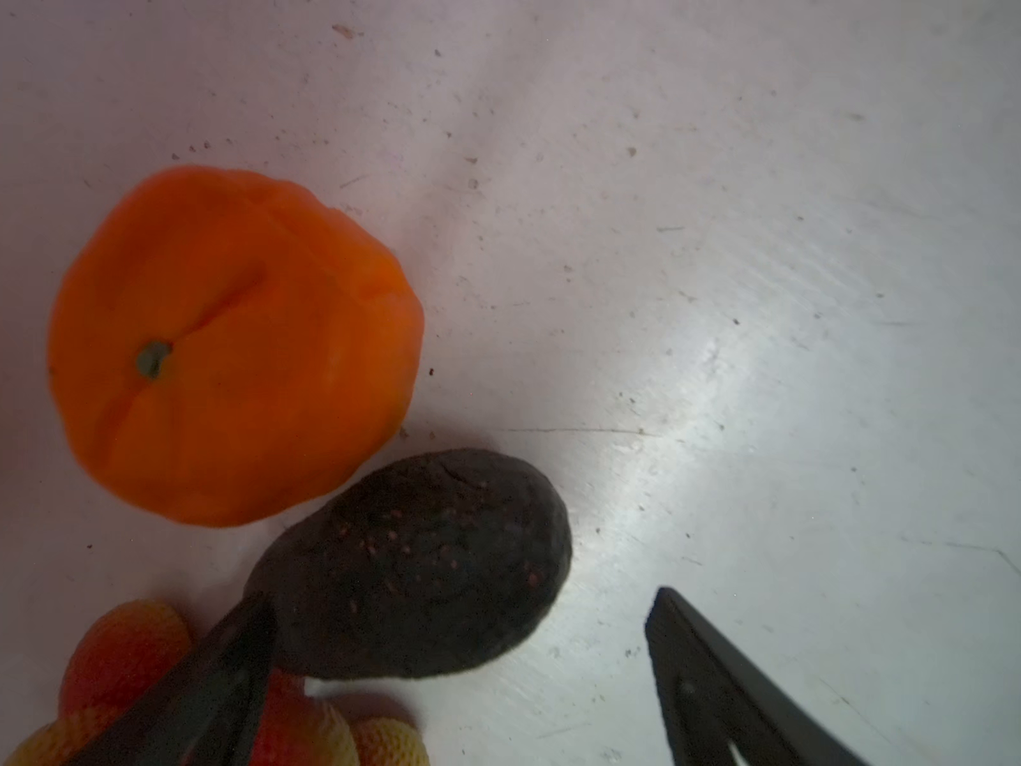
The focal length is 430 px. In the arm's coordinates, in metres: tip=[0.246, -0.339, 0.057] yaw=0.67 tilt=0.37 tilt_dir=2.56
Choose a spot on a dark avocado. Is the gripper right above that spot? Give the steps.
Dark avocado: pixel (417, 563)
Going straight down, the gripper lands at: (452, 616)
Offset right in the picture ≈ -0.008 m
Offset up in the picture ≈ 0.011 m
Picture right, in the arm's axes = (cos(yaw), sin(yaw)) = (cos(0.67), sin(0.67)) = (0.784, 0.621)
Picture up, in the arm's axes = (-sin(yaw), cos(yaw)) = (-0.621, 0.784)
Move = offset right × picture right + offset up × picture up = -0.008 × (0.784, 0.621) + 0.011 × (-0.621, 0.784) = (-0.013, 0.004) m
New position = tip + move = (0.246, -0.339) + (-0.013, 0.004) = (0.233, -0.335) m
Length of the move = √((-0.013)² + 0.004²) = 0.014 m
Lined up (within 0.02 m)? 0.014 < 0.02, so yes
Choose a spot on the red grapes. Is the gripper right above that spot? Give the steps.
Red grapes: pixel (124, 657)
Going straight down, the gripper lands at: (452, 616)
Offset right in the picture ≈ -0.105 m
Offset up in the picture ≈ -0.034 m
Picture right, in the arm's axes = (cos(yaw), sin(yaw)) = (cos(0.67), sin(0.67)) = (0.784, 0.621)
Picture up, in the arm's axes = (-sin(yaw), cos(yaw)) = (-0.621, 0.784)
Move = offset right × picture right + offset up × picture up = -0.105 × (0.784, 0.621) + (-0.034) × (-0.621, 0.784) = (-0.061, -0.092) m
New position = tip + move = (0.246, -0.339) + (-0.061, -0.092) = (0.185, -0.431) m
Length of the move = √((-0.061)² + (-0.092)²) = 0.110 m
Lined up (within 0.02 m)? 0.110 ≥ 0.02, so no
